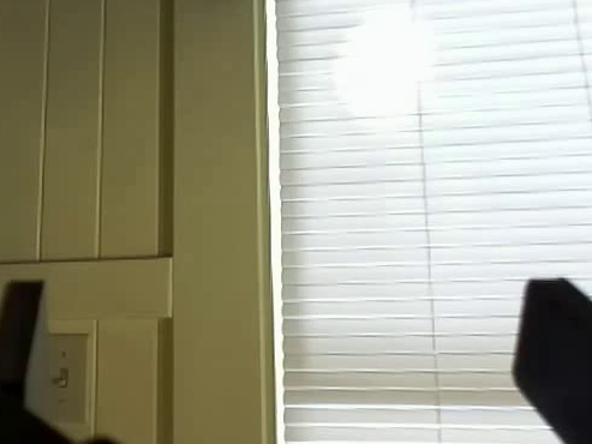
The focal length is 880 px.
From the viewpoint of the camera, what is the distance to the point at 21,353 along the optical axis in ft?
0.404

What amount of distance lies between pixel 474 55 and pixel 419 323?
348 millimetres

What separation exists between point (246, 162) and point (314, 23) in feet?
0.710

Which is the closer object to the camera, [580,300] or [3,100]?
[580,300]

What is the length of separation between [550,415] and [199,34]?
1082mm

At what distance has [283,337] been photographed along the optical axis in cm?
112.6

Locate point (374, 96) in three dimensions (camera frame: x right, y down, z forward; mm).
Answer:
(96, -163, 1177)

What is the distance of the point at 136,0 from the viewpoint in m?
1.209

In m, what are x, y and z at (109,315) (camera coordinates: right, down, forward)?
(-0.242, 0.122, 1.131)

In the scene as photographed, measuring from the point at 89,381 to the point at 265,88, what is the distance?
447 millimetres

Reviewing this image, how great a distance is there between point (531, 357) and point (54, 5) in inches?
46.20

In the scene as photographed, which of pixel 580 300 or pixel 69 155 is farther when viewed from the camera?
pixel 69 155

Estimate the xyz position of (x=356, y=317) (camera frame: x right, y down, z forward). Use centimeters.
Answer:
(6.9, 11.7, 112.2)

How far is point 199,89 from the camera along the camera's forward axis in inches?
46.22

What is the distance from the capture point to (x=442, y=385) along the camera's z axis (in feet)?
3.597

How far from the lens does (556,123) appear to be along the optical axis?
115.1 centimetres

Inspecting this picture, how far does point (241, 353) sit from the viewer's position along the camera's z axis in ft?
3.627

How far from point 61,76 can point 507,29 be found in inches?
23.17

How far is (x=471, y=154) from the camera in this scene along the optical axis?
115.1 centimetres

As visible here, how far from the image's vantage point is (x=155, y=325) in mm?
1124
